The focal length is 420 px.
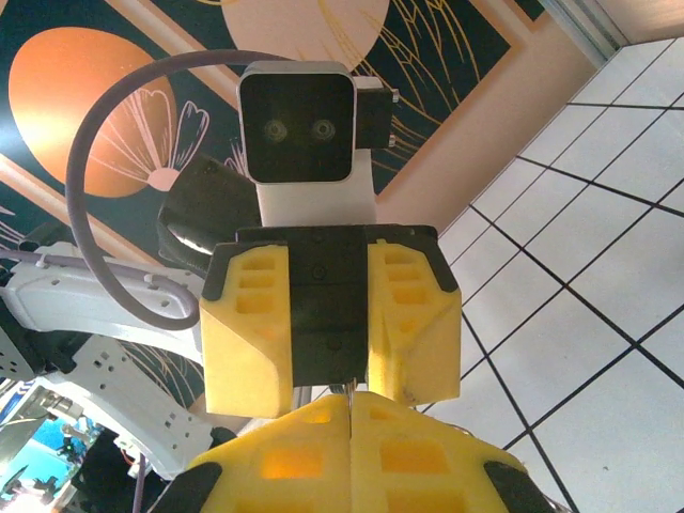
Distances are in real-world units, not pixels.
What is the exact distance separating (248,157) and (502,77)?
622mm

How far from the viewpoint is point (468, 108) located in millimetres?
675

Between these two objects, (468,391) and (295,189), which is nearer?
(295,189)

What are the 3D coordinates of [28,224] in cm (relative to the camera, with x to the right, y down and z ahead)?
(-55.7, -6.4, 74.2)

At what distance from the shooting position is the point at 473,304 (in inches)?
19.52

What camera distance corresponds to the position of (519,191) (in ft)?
1.873

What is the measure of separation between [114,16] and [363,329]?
0.688 meters

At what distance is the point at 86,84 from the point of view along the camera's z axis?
25.85 inches

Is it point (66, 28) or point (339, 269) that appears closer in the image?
point (339, 269)

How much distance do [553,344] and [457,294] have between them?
0.283 meters

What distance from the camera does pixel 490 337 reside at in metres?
0.435

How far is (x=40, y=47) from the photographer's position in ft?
2.087

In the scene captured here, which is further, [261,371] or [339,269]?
[339,269]

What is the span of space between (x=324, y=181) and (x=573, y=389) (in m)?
0.267

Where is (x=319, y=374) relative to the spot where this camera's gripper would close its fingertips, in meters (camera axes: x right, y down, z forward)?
(-0.012, 0.013, 0.084)

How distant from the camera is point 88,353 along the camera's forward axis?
0.412m

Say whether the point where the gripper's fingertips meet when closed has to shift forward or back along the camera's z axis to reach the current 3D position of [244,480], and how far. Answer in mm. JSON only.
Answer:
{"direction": "back", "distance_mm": 34}

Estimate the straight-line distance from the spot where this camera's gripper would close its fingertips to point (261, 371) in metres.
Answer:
0.027

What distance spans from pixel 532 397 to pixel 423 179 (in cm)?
44.5

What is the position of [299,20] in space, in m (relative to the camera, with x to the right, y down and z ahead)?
(-0.063, -0.362, 0.632)

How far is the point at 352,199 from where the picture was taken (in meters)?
0.179

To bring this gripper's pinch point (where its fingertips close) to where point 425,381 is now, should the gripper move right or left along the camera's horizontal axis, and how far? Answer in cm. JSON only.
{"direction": "right", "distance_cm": 2.0}

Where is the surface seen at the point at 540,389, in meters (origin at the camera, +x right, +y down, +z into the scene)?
(0.162, 0.105, 0.343)

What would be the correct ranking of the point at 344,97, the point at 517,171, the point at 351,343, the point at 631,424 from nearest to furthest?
the point at 344,97 < the point at 351,343 < the point at 631,424 < the point at 517,171

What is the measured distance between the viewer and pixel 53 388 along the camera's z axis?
1.310 feet

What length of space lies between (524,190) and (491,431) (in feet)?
1.110

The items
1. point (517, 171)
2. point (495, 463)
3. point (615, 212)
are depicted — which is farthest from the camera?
point (517, 171)
